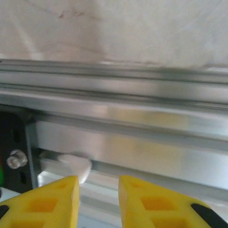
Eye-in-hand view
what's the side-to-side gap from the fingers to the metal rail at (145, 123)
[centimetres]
right: 2.5
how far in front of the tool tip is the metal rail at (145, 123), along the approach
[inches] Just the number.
0.8
